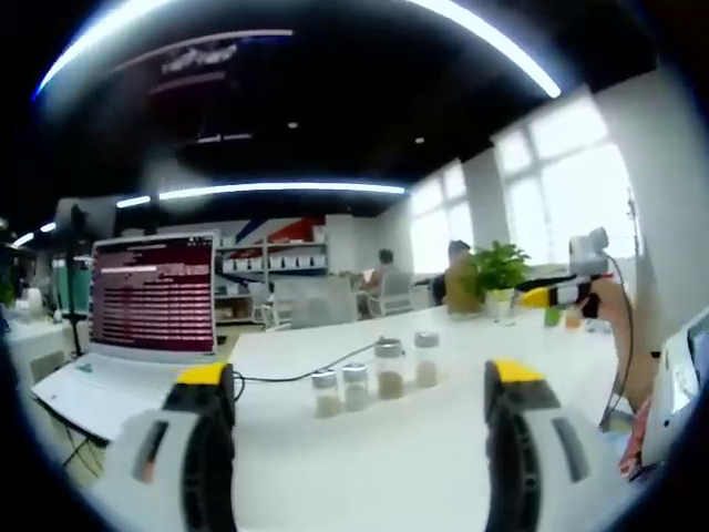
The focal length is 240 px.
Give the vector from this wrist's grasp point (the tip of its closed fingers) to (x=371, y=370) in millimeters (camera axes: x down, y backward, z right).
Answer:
(241, -461, 31)

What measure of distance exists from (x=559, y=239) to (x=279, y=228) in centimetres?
509.2

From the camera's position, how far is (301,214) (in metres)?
5.115

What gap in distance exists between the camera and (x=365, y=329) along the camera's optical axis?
1076 mm

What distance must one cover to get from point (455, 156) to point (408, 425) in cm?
366.2

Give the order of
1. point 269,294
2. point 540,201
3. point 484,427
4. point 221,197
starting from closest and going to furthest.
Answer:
point 484,427 < point 540,201 < point 269,294 < point 221,197

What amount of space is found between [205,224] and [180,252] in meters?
5.230

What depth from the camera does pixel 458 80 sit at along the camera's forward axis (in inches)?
63.02

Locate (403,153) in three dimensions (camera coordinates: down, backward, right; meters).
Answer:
(-1.641, -3.161, 0.638)

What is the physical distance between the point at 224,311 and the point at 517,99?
6.132 meters

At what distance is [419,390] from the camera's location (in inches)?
17.39

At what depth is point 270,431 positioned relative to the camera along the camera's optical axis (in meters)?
0.304

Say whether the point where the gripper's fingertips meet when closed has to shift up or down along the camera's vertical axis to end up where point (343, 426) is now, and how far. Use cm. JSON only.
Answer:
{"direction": "down", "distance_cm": 23.4}

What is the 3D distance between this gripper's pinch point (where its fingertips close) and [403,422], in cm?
31.6

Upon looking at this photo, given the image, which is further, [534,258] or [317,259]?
[317,259]

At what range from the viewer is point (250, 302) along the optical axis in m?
4.483

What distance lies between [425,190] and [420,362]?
3.983 meters

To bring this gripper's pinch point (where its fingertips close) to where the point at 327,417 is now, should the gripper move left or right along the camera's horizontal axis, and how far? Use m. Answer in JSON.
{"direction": "left", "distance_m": 0.061}

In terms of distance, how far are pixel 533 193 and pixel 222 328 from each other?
5.490 m

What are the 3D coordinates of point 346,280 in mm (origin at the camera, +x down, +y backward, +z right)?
(130, -1731, -111)

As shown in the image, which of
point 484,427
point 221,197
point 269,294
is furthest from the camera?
point 221,197

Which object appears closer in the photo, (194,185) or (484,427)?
(484,427)

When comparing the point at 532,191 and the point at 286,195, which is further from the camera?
the point at 286,195

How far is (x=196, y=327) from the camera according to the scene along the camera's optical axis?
32.2 cm

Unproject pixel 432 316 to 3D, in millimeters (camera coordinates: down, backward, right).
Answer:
(292, -1221, 395)

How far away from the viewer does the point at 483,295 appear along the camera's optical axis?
1.074 metres

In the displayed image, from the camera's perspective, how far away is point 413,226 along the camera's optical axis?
442.6 cm
